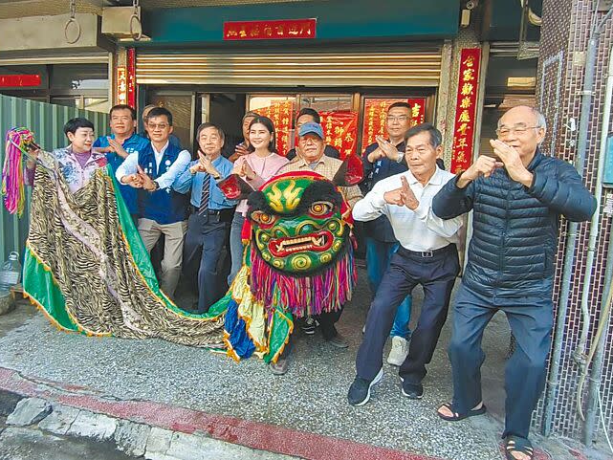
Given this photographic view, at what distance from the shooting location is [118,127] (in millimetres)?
4154

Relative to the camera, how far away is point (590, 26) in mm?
2275

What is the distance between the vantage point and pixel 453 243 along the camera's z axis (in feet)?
9.17

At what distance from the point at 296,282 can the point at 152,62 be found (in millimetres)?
4968

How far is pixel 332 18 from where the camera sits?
5336 millimetres

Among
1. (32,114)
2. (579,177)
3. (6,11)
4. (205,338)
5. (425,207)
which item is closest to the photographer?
(579,177)

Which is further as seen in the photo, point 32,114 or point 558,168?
point 32,114

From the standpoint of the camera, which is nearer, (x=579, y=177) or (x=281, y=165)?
(x=579, y=177)

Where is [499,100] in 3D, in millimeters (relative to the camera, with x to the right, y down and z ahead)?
(2544, -1700, 5609)

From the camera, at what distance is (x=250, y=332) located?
125 inches

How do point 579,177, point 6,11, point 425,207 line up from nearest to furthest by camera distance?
point 579,177 < point 425,207 < point 6,11

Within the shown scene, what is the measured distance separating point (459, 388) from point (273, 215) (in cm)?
159

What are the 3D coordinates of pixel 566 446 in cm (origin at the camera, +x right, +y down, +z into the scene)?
(146, 121, 239)

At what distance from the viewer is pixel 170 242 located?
3.98m

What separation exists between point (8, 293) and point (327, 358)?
3.18m

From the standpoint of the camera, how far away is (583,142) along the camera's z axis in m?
2.29

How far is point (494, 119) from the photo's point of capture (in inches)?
224

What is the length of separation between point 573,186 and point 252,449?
83.1 inches

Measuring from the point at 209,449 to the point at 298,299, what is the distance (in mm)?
1082

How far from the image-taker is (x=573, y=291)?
237 cm

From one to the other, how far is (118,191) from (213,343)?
1546mm

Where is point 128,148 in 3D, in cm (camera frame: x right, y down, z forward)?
(-168, -77, 402)
